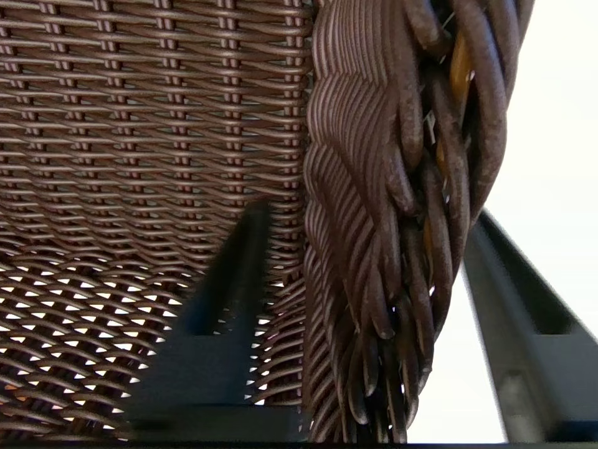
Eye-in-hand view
> is the surface at (456, 428) more distant from the lens than the surface at (579, 159)
(yes/no)
yes
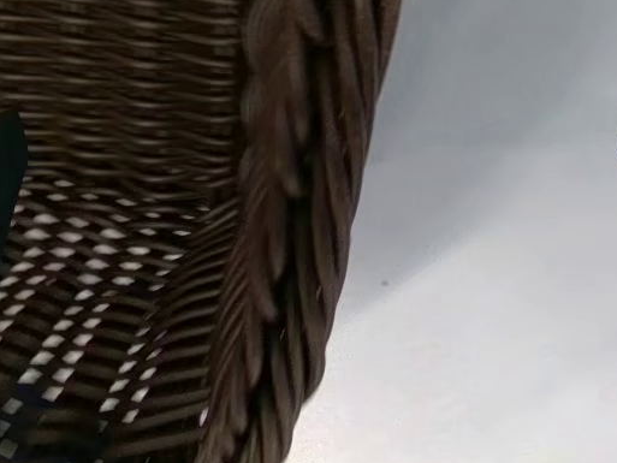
> is the surface at (612, 214) more distant from the lens than the surface at (550, 443)
(yes/no)
no
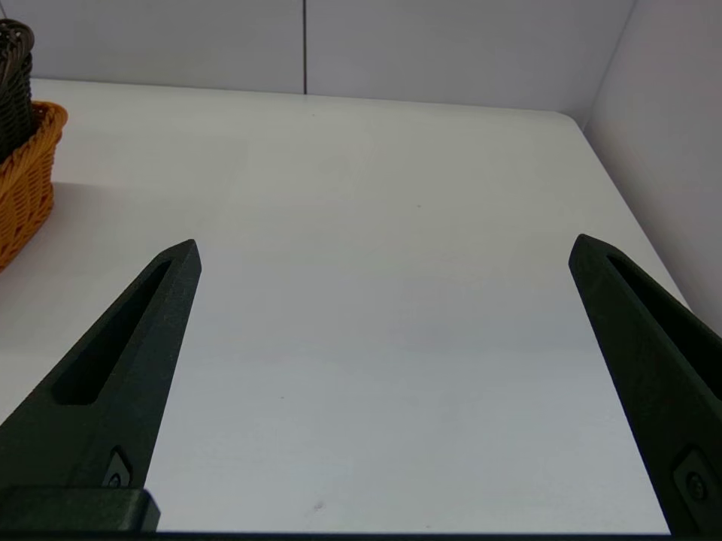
> is the surface at (608, 447) more distant from the lens than the surface at (445, 41)
(yes/no)
no
